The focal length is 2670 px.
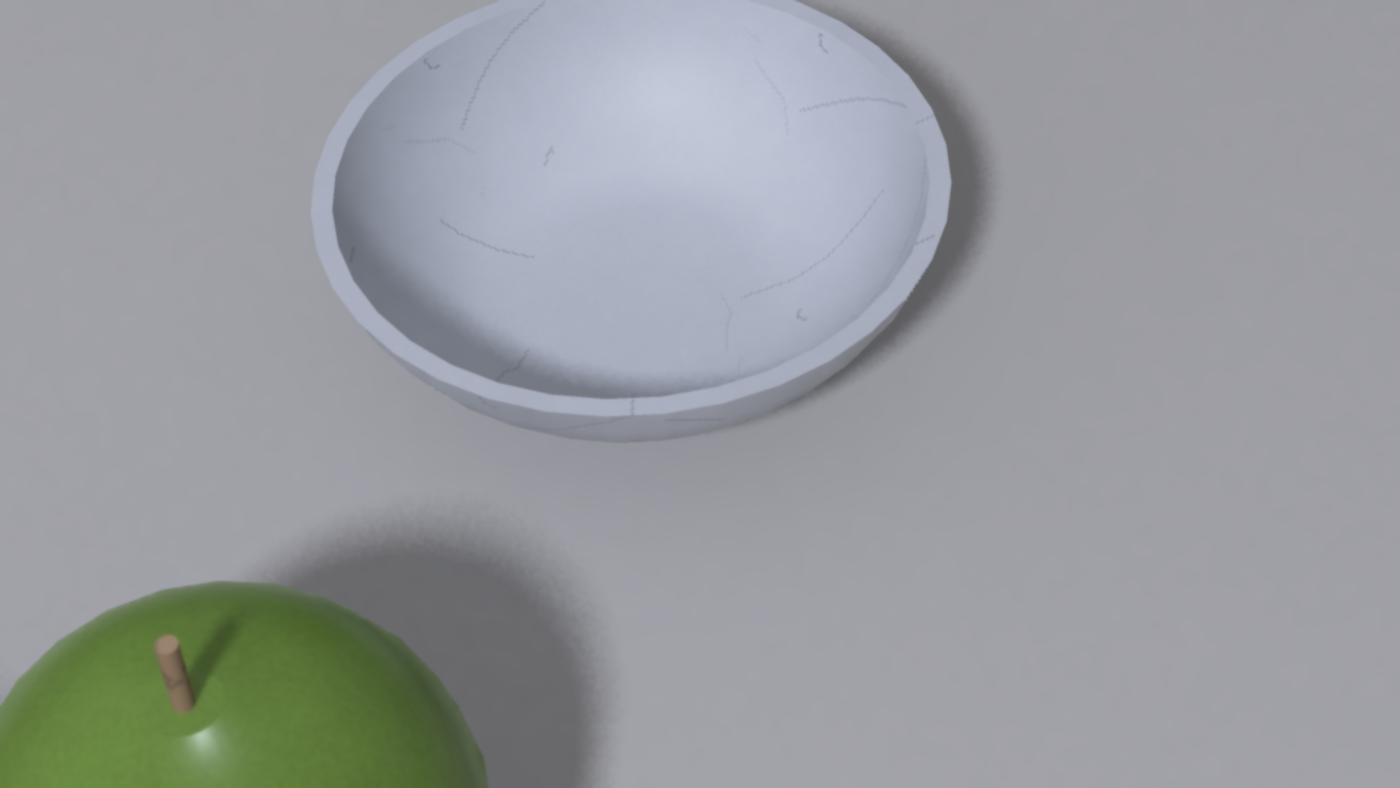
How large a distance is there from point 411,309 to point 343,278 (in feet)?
0.060

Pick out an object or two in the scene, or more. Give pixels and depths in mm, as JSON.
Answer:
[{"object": "bowl", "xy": [631, 209], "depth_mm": 402}]

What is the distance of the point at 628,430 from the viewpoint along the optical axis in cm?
34.9

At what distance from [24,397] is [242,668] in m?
0.117

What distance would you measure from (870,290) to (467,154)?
6.7 centimetres

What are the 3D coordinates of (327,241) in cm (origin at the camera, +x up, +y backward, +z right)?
(2.1, -36.8, -5.1)

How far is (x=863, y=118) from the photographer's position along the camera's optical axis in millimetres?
392

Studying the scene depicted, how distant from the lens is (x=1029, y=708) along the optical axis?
34.2cm

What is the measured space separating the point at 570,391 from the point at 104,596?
7.0cm

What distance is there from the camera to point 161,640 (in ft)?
0.893

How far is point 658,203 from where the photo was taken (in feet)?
1.319

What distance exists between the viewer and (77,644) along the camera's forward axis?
0.291 meters

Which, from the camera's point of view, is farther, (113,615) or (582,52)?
(582,52)

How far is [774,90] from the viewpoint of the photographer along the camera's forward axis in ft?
1.319

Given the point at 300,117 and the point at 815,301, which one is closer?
the point at 815,301

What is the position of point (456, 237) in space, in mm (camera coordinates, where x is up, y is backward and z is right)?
(23, -395, -36)

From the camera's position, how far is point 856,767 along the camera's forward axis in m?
0.337

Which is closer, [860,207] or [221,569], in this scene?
[221,569]
